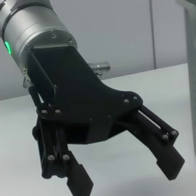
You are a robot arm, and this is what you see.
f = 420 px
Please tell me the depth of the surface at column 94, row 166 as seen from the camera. 0.53 m
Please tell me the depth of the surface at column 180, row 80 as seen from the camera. 0.74 m
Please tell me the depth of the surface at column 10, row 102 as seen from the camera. 0.76 m
